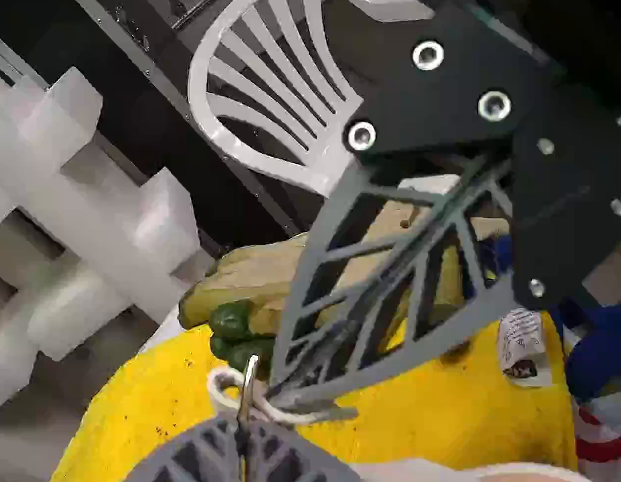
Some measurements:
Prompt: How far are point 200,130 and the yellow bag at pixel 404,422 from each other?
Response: The distance is about 95.5 cm.

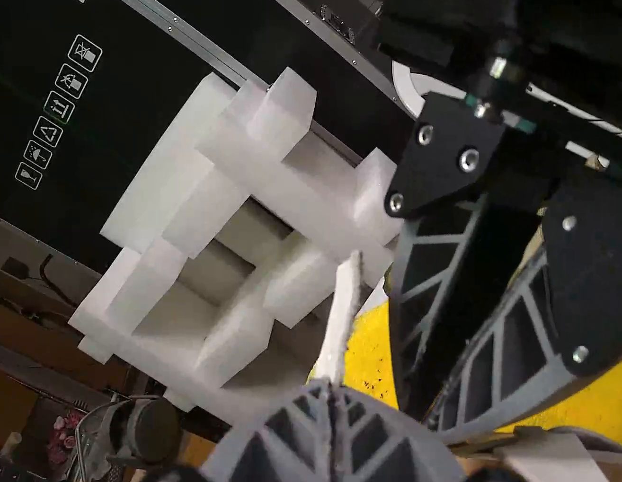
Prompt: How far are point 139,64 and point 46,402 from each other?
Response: The distance is about 176.4 cm.

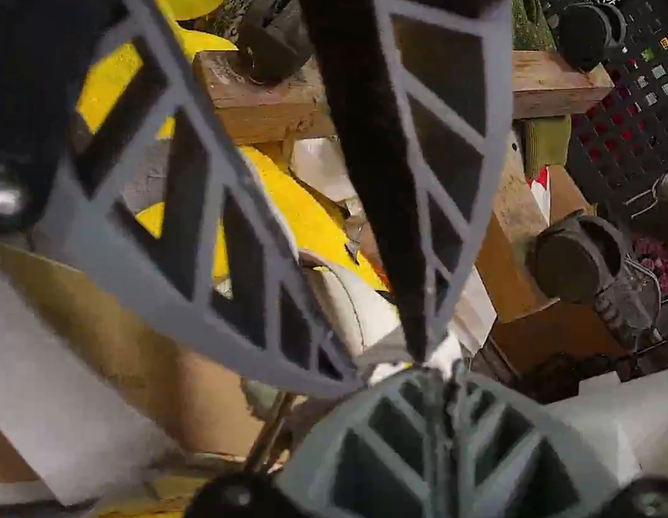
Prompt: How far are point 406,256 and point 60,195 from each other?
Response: The distance is about 5.1 cm.

